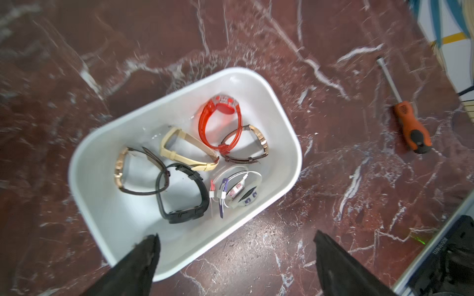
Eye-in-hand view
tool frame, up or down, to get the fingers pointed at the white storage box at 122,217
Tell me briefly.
It's down.
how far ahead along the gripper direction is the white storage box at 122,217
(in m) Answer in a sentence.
For the fingertips to be even with the white storage box at 122,217, the arm must advance 0.083 m.
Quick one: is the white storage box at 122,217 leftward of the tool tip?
Yes.
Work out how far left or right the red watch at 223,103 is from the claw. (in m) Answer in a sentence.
The lateral move that lines the hand up with the red watch at 223,103 is 0.019 m left.
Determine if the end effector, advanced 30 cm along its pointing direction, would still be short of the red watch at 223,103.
No.
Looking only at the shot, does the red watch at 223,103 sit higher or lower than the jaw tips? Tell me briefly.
In the shot, the red watch at 223,103 appears higher than the jaw tips.
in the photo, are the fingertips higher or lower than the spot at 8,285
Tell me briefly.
The fingertips are higher in the photo.
